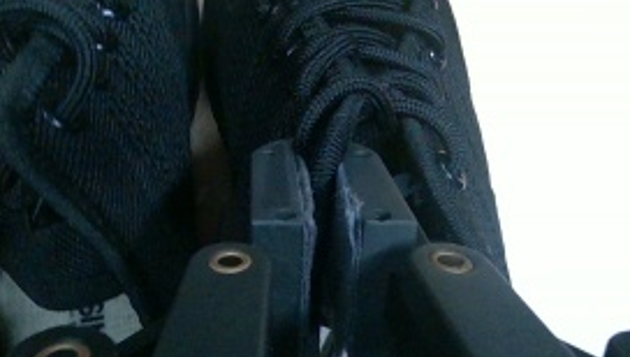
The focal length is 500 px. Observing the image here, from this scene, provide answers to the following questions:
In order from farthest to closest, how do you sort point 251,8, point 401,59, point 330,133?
1. point 251,8
2. point 401,59
3. point 330,133

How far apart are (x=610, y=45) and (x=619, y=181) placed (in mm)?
66

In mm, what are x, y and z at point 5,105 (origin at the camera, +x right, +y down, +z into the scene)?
(-50, -12, 76)

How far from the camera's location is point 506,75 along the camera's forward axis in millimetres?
236

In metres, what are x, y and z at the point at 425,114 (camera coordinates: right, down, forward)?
(0.027, -0.016, 0.126)

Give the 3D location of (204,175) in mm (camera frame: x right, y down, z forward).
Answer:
(-46, -1, 205)

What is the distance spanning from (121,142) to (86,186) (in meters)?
0.012

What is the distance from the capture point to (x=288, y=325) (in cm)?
8.4

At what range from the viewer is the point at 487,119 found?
230mm

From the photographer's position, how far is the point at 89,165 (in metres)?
0.107

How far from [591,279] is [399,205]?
170 mm

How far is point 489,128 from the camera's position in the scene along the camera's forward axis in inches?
9.04

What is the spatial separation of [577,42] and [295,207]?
0.703 feet

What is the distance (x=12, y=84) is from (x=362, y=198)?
6.2 centimetres

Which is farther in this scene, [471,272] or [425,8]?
[425,8]

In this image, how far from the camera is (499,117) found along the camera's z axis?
23.1 centimetres

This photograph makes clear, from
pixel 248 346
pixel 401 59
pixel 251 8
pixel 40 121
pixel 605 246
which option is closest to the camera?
pixel 248 346

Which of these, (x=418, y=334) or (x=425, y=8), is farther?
(x=425, y=8)

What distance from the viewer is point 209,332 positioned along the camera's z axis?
61 mm

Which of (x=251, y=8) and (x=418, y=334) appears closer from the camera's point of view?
(x=418, y=334)

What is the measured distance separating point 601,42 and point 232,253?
0.237m

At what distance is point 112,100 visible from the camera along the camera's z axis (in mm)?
104

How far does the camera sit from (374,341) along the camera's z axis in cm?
8.8
